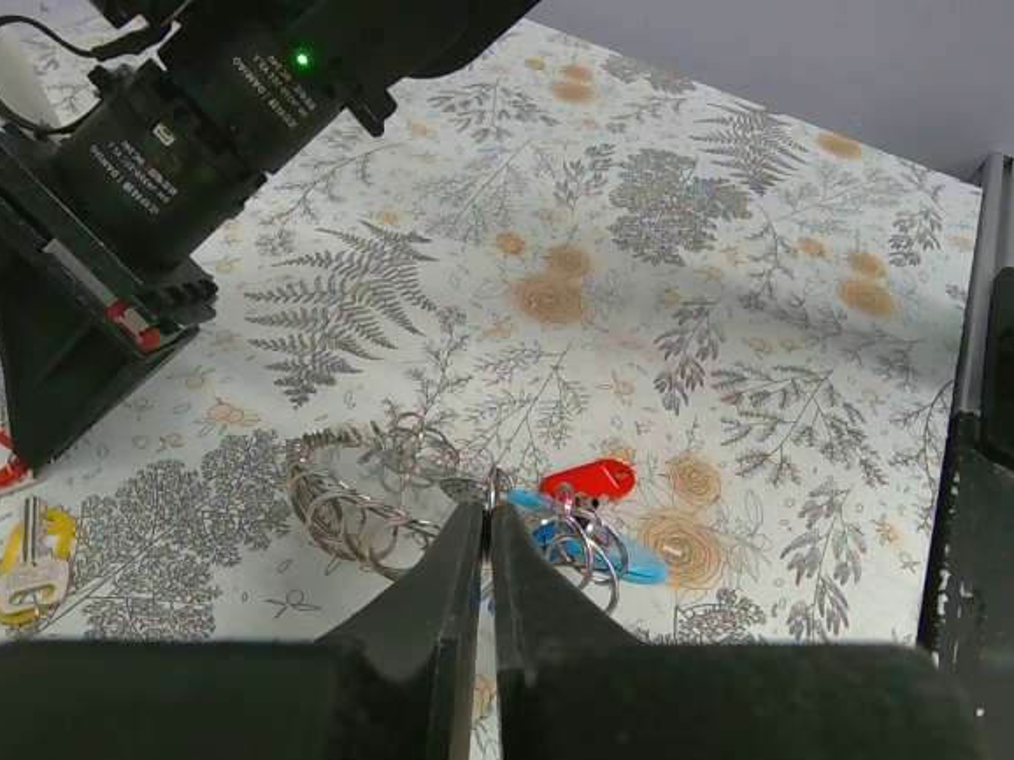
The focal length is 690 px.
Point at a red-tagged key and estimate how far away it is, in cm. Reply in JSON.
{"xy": [607, 478], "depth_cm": 32.2}
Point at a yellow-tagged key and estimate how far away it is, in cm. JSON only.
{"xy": [58, 525], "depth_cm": 27.5}
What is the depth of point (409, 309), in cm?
38.5
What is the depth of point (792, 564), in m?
0.312
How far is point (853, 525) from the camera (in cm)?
33.1
